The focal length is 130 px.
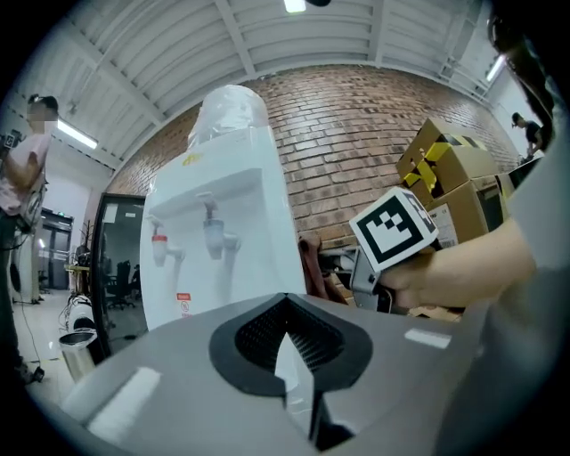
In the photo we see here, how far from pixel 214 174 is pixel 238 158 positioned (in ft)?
0.141

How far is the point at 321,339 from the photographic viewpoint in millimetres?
64

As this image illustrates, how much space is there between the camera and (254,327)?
0.066m

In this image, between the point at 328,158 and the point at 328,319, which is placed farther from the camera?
the point at 328,158

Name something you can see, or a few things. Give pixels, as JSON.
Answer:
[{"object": "dispenser", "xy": [223, 249]}]

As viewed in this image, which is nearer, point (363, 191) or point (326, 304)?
point (326, 304)

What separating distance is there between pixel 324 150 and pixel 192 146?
598 millimetres

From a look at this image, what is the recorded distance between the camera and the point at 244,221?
0.195 m

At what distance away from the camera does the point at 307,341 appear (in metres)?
0.076

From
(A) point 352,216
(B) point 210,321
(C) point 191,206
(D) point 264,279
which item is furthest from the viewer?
(A) point 352,216

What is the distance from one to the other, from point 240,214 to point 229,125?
262 mm

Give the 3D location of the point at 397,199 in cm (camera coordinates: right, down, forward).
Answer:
(11.3, -2.7, 11.0)

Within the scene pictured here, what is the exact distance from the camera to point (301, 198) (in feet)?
1.963

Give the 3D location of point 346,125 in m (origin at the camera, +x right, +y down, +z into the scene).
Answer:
(0.364, -0.607, 0.641)

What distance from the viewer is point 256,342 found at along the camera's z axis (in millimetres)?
67

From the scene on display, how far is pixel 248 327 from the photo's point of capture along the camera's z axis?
62 millimetres

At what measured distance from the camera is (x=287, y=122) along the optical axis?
0.720 m

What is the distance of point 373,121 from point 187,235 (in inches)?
42.29
